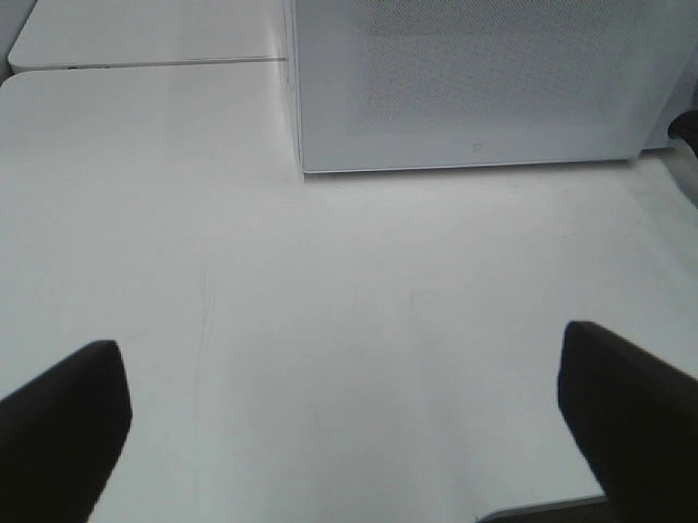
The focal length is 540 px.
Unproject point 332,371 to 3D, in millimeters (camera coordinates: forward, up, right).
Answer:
(401, -99, -11)

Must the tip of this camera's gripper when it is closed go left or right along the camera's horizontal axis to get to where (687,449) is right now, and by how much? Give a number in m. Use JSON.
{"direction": "right", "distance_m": 0.051}

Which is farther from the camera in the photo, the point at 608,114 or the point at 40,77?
the point at 40,77

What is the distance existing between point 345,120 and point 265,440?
0.891 feet

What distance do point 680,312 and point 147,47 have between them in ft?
2.138

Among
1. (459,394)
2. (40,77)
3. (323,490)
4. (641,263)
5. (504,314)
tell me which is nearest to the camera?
(323,490)

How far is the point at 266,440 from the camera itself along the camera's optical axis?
1.204ft

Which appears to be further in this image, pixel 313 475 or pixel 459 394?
pixel 459 394

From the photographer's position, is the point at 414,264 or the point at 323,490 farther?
the point at 414,264

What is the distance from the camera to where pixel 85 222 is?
492 millimetres

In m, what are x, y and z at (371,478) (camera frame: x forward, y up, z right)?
(0.352, -0.157, 0.016)

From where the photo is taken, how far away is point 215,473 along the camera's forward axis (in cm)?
35.2

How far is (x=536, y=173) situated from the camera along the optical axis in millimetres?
549

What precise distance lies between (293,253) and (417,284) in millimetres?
111

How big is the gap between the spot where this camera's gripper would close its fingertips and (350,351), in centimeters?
29.7

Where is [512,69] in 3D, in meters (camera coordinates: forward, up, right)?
(0.463, 0.144, 0.141)

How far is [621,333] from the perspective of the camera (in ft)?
1.406

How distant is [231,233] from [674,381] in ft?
1.406

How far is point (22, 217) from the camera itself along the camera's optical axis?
49.5 cm

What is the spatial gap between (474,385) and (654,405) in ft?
1.054

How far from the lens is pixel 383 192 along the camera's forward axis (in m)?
0.526

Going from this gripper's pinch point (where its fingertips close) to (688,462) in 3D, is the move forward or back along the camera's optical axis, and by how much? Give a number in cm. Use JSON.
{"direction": "back", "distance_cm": 3.9}

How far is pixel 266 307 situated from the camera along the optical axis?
0.436 metres

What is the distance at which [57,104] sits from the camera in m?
0.608

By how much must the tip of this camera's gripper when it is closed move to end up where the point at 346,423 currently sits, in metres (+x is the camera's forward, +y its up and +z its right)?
(0.255, -0.097, 0.000)

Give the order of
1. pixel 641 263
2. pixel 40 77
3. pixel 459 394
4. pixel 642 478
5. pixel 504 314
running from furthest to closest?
pixel 40 77 → pixel 641 263 → pixel 504 314 → pixel 459 394 → pixel 642 478

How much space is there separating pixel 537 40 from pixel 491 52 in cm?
3.8
